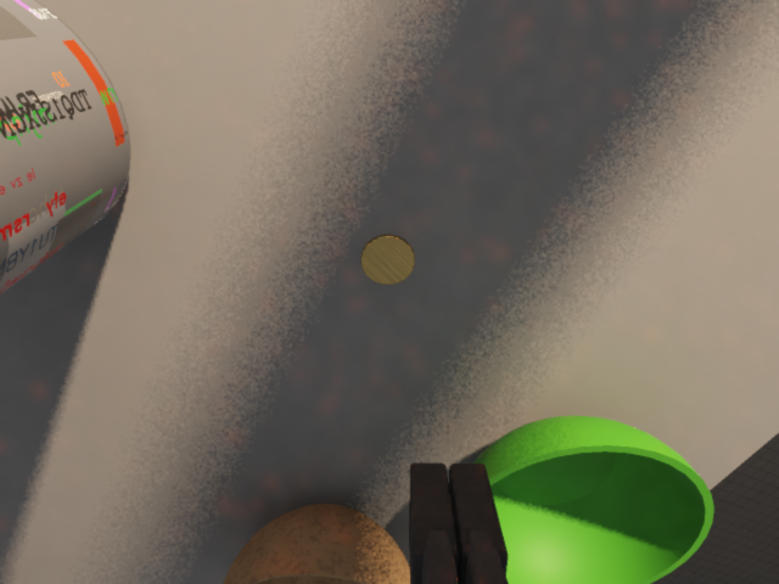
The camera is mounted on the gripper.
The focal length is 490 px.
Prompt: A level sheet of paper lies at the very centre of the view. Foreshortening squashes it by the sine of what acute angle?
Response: Roughly 59 deg.

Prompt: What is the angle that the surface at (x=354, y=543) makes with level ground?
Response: Roughly 80 deg.

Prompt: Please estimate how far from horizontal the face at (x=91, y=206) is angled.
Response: Roughly 90 deg.

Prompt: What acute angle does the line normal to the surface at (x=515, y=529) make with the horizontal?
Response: Roughly 43 deg.

